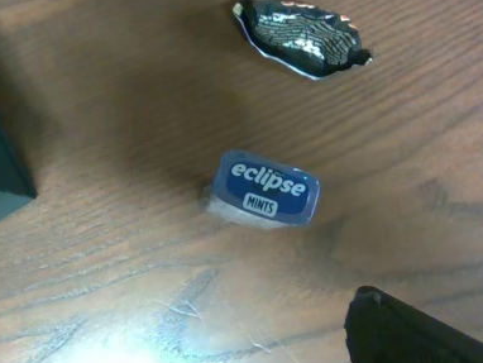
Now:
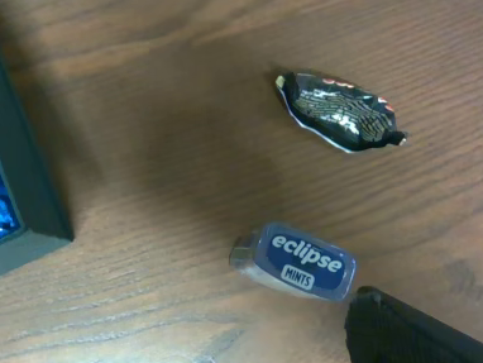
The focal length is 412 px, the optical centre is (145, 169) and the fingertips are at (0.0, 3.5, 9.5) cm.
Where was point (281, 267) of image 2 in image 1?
[242, 196]
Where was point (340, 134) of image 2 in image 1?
[305, 61]
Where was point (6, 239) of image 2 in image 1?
out of view
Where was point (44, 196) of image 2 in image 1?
out of view
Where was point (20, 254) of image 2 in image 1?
out of view
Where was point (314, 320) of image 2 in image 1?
[288, 253]
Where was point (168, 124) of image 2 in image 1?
[125, 67]
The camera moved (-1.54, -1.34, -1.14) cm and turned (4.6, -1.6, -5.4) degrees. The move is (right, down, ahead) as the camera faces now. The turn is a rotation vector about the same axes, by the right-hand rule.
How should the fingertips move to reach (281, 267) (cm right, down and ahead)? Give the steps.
Same point in image 1: (242, 196)
Lens distortion: small
Without the rotation = (242, 196) rotated by (-4.6, 1.6, 5.4) degrees = (251, 239)
Disparity in x = 251 - 281 = -30 px
Pixels from centre = 251 - 145 = 106 px
Depth = (focal length × move right - pixels from centre × move ahead) / disparity = (412 × (-1.54) - 106 × (-1.14)) / (-30) = (-634.48 - (-120.84)) / (-30) = -513.64 / (-30) = 17.1 cm
Right of the camera = (x - centre x) × depth / focal length = (281 - 145) × 17.1 / 412 = 5.6 cm
Down from the camera = (y - centre y) × depth / focal length = (267 - 169) × 17.1 / 412 = 4.1 cm
Offset = (right, down, depth) - fingertips = (5.6, 4.1, 17.1) - (0.0, 3.5, 9.5) = (5.6, 0.6, 7.6) cm
Between the fingers? no
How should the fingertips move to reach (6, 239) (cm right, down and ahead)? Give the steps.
Same point in image 1: out of view, so can't triangulate
Estimated depth ≈ 17.9 cm
Right of the camera = (x - centre x) × depth / focal length = (6 - 145) × 17.9 / 412 = -6.0 cm
Down from the camera = (y - centre y) × depth / focal length = (239 - 169) × 17.9 / 412 = 3.0 cm
Offset = (right, down, depth) - fingertips = (-6.0, 3.0, 17.9) - (0.0, 3.5, 9.5) = (-6.0, -0.5, 8.4) cm
Between the fingers? no
